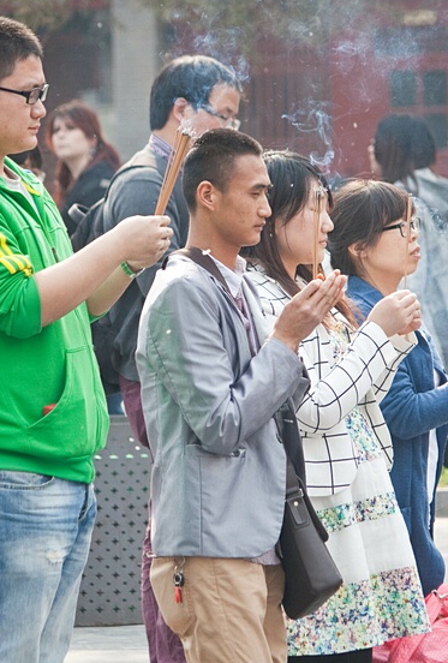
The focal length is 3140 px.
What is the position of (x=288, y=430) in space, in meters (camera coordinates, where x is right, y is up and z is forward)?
(0.14, -0.21, 6.68)

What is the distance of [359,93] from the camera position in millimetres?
20854

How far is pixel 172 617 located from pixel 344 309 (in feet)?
4.92

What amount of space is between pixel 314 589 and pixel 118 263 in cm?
81

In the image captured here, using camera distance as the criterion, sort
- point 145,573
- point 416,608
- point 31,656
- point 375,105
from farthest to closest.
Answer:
point 375,105 → point 145,573 → point 416,608 → point 31,656

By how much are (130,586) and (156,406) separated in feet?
16.9

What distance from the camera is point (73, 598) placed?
6.33 m

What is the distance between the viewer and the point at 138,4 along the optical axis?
33539mm

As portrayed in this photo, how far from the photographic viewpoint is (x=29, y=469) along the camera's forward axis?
5946mm

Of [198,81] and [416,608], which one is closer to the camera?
[416,608]

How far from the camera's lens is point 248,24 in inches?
778

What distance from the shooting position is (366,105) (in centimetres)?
2323

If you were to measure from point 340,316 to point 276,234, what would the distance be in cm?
33

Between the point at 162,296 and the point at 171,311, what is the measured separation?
0.07 metres

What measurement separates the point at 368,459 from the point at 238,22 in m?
12.1

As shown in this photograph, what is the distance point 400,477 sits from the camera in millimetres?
7737

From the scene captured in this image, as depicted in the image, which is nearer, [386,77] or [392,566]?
[392,566]

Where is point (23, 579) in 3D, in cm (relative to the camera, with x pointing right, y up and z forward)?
(-38, -47, 590)

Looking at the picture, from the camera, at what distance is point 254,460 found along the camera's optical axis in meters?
6.33

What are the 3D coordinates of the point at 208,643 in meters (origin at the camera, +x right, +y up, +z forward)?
(-0.03, -0.61, 6.19)

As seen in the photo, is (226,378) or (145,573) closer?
(226,378)

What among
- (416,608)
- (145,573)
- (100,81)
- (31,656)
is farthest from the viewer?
(100,81)

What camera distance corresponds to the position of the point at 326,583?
248 inches
